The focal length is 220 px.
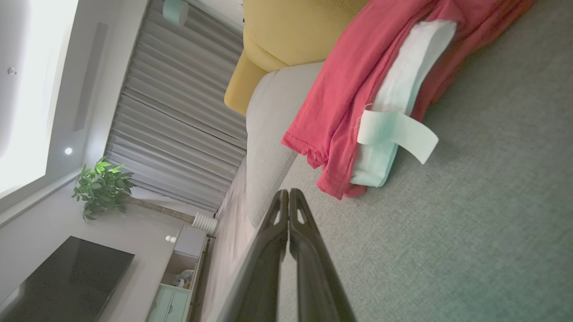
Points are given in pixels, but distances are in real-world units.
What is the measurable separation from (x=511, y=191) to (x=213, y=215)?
4356 mm

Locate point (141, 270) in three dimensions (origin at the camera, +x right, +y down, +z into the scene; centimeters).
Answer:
(-170.8, 107.9, 254.5)

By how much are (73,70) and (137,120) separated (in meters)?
0.98

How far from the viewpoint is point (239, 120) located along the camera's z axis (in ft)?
11.71

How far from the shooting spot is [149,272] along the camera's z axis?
2.58 m

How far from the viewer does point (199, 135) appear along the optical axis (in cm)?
356.7

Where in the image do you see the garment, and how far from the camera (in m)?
[358, 89], 0.182 m

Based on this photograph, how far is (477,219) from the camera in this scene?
117mm

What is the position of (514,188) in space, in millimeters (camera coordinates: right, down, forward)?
(116, 5, 108)

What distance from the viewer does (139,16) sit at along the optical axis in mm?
2786

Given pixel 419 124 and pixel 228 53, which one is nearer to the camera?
pixel 419 124

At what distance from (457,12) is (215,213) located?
14.191 ft

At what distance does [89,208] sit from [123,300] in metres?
1.33

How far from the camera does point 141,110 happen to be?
3298 mm

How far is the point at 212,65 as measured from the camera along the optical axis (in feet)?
10.54

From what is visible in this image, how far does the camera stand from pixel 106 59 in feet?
9.51

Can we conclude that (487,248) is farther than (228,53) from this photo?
No

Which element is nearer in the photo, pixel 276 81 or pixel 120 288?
pixel 276 81
